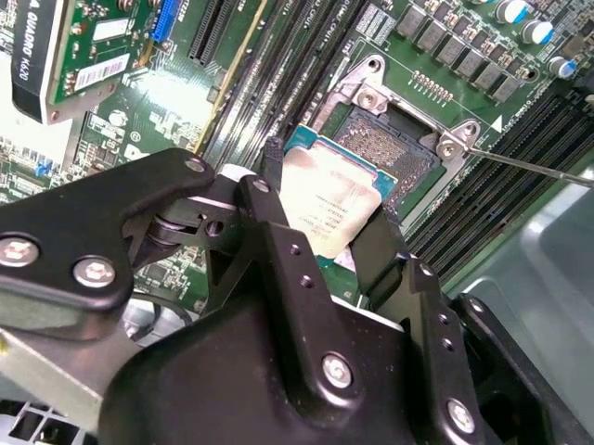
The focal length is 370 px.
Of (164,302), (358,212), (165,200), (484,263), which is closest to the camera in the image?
(165,200)

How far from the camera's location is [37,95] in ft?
0.342

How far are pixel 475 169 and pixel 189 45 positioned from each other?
0.148m

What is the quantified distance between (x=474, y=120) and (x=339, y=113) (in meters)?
0.064

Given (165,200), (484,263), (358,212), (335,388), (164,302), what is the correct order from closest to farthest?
(335,388), (165,200), (358,212), (484,263), (164,302)

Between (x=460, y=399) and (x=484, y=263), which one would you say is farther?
(x=484, y=263)

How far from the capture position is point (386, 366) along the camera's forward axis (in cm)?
7.8

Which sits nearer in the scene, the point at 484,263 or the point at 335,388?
the point at 335,388

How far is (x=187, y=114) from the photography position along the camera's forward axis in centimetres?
17.7

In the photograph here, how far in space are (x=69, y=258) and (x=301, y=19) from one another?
0.438ft

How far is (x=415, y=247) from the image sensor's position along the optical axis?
0.211 m

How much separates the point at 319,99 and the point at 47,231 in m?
0.132

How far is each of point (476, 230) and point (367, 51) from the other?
0.113m

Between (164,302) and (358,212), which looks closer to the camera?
(358,212)

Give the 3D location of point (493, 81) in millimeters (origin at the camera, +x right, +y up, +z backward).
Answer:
(84, 60, -155)

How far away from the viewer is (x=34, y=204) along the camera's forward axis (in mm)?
66

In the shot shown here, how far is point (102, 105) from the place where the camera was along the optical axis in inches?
6.94

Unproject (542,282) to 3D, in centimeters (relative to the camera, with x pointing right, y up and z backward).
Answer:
(12.1, -3.0, -17.8)

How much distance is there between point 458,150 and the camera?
0.572ft

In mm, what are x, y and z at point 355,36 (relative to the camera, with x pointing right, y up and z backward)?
(25, 78, -155)

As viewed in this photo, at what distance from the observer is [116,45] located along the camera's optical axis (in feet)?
0.404

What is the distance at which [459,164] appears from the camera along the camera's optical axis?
0.182 m

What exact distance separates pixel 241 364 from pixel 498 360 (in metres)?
0.074
